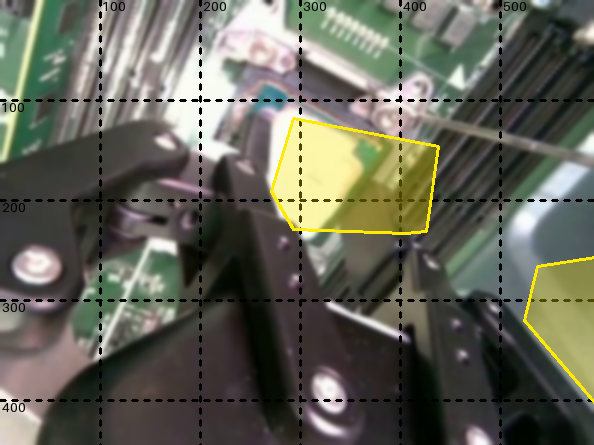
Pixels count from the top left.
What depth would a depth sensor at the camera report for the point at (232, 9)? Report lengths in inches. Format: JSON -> {"estimate_in": 5}
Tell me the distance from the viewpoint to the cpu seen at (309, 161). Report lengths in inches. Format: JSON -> {"estimate_in": 6}
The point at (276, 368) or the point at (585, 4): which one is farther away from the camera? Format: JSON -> {"estimate": "point at (585, 4)"}
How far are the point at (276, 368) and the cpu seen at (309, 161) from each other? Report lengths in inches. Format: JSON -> {"estimate_in": 4}
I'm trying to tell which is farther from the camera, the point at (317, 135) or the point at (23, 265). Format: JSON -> {"estimate": "point at (317, 135)"}
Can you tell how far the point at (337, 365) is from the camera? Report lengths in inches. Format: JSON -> {"estimate_in": 3}
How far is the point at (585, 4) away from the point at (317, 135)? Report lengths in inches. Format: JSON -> {"estimate_in": 3}
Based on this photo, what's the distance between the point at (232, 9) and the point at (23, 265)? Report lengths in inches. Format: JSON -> {"estimate_in": 4}
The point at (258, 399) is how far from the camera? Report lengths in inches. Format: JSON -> {"estimate_in": 3}
